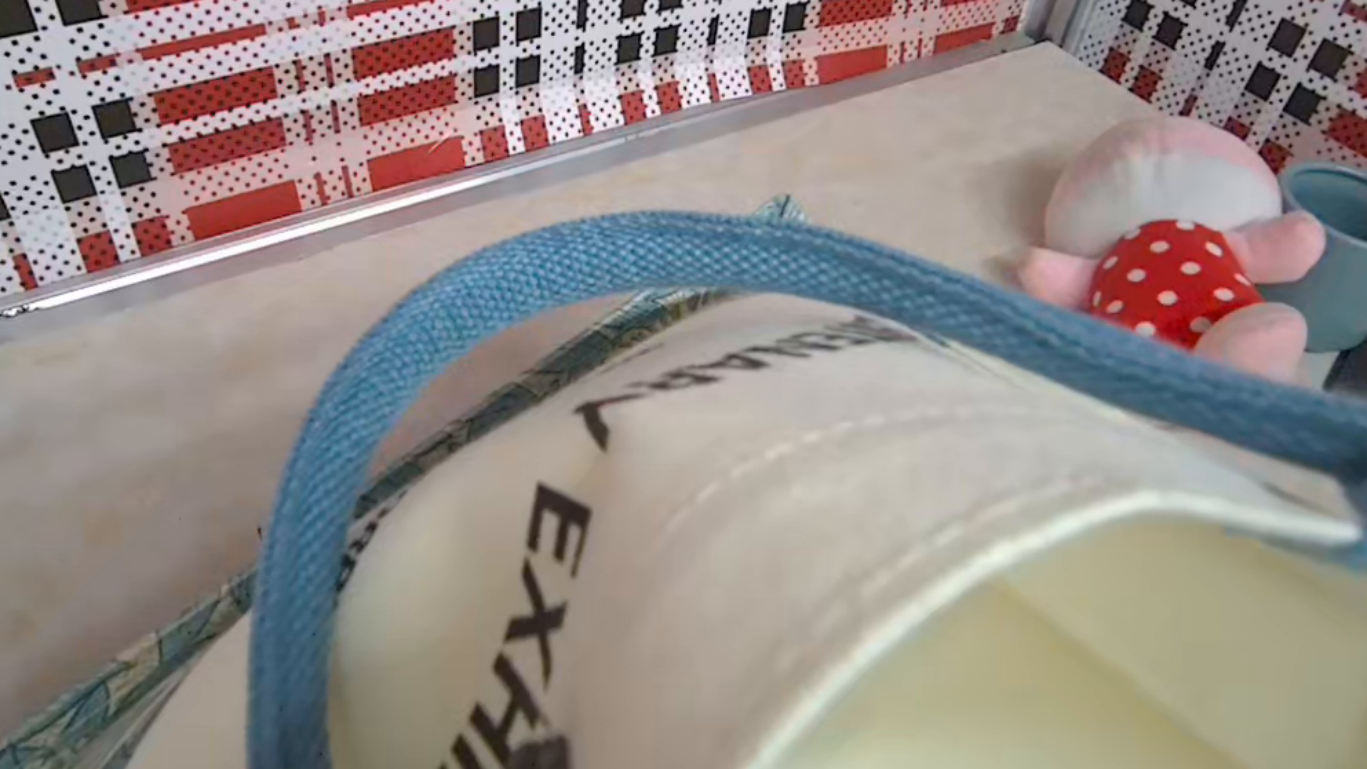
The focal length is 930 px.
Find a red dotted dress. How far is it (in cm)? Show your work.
Position in the image: (1173, 284)
Edges: (1129, 234), (1199, 336)
Apparent span = √((1199 − 1129)² + (336 − 234)²) = 124 px
True span ≈ 5.9 cm
Distance from the camera = focal length × true span / apparent span = 930 × 5.9 / 124 = 44.2 cm
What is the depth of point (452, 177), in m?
0.603
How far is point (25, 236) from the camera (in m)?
0.541
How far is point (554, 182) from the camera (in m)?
0.607
